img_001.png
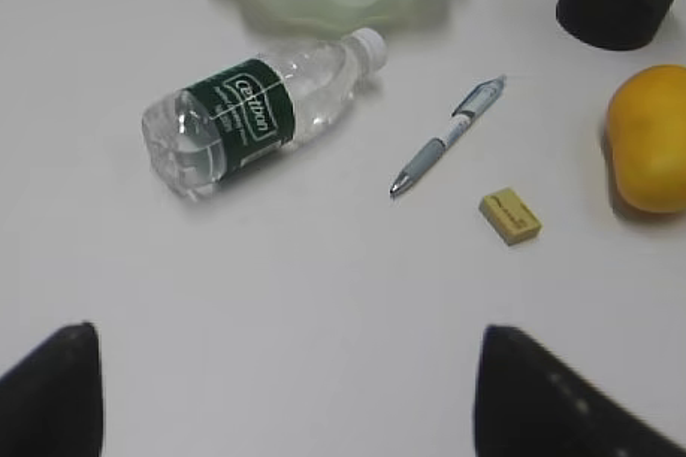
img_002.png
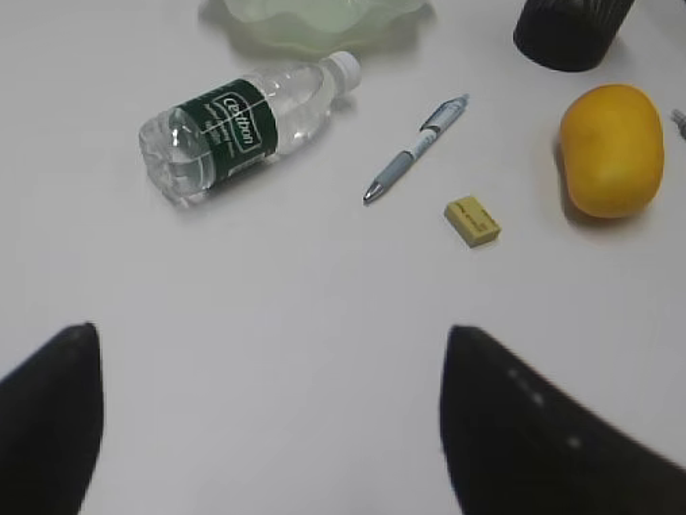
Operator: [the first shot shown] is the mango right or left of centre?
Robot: right
